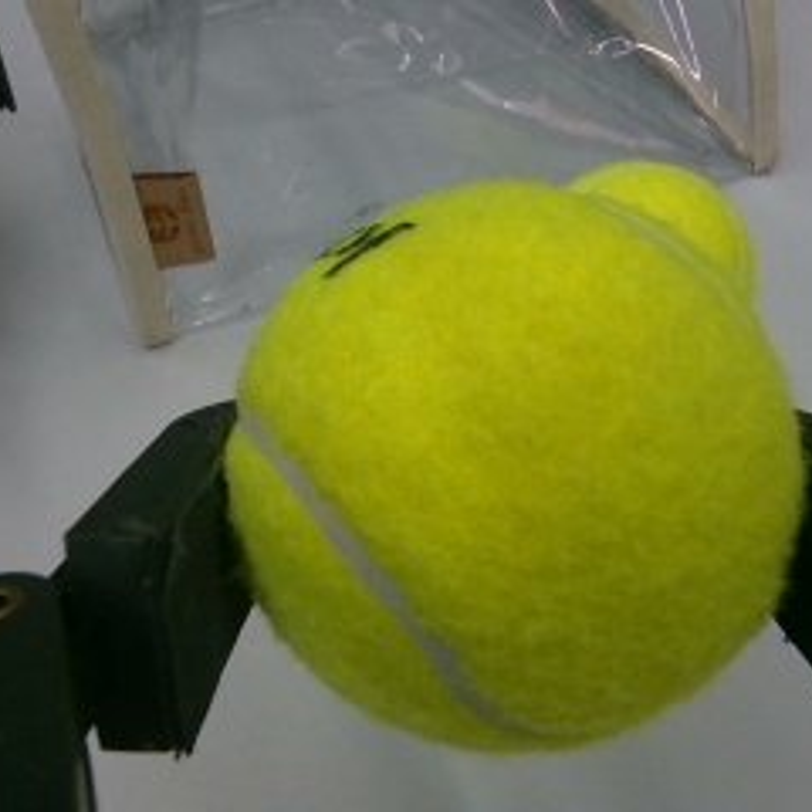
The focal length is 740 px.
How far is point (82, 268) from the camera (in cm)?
26.3
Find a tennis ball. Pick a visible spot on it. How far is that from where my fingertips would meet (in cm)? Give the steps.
Where the fingertips would meet: pixel (493, 448), depth ≈ 11.2 cm
Tennis ball: pixel (519, 468), depth ≈ 6.4 cm
Ahead = object depth - fingertip depth = 6.4 - 11.2 = -4.8 cm
Right of the fingertips ≈ -0.2 cm
Down from the fingertips ≈ -0.1 cm
Total distance = √(ahead² + right² + down²) = √((-4.8)² + (-0.2)² + (-0.1)²) = 4.8 cm
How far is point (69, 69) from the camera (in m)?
0.18
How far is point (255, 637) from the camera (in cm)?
18.9
